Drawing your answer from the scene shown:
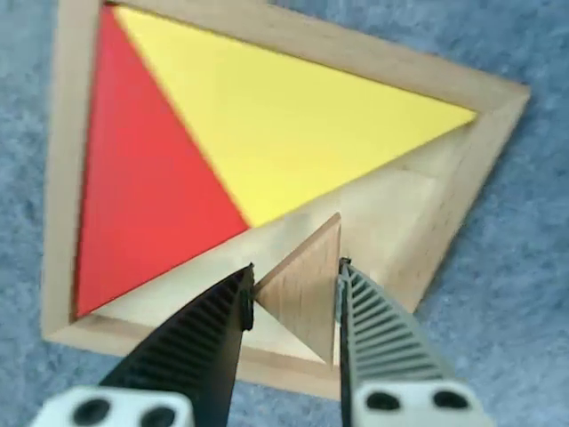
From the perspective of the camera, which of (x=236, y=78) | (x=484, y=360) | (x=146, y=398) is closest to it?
(x=146, y=398)

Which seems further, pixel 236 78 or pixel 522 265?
pixel 522 265

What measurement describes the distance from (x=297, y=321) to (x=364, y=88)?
0.069m

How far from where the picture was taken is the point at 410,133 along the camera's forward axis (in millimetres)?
108

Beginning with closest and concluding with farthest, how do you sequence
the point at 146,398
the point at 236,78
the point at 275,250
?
the point at 146,398 < the point at 236,78 < the point at 275,250

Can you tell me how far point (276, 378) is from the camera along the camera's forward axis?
151mm

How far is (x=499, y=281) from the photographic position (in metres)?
0.141

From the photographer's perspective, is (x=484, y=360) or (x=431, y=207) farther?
(x=484, y=360)

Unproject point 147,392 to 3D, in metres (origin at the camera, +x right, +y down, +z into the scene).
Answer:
(-0.026, 0.033, 0.076)

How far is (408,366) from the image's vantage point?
0.082 metres

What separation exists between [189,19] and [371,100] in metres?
0.049

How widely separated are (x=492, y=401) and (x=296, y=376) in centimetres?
8.6

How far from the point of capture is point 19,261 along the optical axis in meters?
0.139

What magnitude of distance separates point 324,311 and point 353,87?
0.064m

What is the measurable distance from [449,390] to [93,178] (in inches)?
4.07

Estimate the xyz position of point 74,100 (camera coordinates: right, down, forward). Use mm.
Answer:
(-55, -30, 105)

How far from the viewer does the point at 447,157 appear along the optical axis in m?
0.112

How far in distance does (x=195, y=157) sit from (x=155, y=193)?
17 mm

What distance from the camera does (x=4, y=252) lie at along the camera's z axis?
13.8 cm

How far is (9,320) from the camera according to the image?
0.495 ft

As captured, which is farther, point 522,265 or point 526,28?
point 522,265

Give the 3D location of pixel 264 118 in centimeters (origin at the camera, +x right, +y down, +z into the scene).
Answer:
(-0.5, -2.6, 10.6)

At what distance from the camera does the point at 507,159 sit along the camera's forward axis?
121 millimetres
